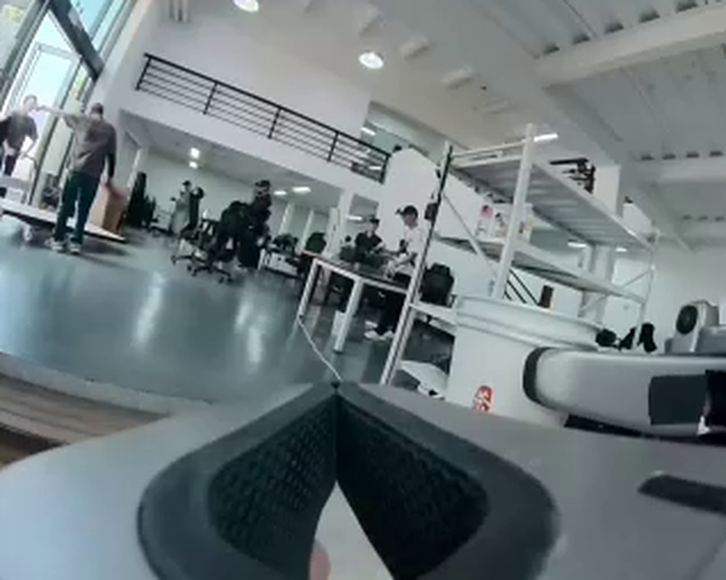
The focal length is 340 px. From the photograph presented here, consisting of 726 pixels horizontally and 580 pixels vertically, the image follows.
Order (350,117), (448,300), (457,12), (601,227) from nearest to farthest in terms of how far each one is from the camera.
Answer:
(457,12)
(601,227)
(448,300)
(350,117)

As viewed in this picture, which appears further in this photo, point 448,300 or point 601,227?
point 448,300

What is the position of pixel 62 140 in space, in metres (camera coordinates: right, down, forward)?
(-4.998, -2.287, 4.093)

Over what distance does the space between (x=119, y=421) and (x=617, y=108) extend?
406.2 centimetres

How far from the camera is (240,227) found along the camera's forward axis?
15.358 ft

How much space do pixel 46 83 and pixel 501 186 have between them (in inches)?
237.97

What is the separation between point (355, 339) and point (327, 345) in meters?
0.667

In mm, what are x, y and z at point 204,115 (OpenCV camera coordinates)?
(-3354, -3626, 6139)

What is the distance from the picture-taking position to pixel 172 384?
1.626m

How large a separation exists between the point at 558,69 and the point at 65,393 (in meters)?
3.471

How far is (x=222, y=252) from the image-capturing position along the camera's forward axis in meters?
4.682

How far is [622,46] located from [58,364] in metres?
3.542

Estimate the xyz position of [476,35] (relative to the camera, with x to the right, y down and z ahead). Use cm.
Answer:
(79.8, -163.9, 184.2)

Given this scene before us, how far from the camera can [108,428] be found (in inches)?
48.32

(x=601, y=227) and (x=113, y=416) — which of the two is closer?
(x=113, y=416)

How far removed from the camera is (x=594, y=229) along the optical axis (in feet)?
7.853

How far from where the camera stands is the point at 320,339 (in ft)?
11.613

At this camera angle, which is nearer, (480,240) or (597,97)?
(480,240)

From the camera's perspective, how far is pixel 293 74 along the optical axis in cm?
677.3

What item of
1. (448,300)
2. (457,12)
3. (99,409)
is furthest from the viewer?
(448,300)

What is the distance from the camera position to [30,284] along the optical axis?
187.8cm

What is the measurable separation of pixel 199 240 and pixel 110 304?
8.883ft

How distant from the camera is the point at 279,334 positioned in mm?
3210
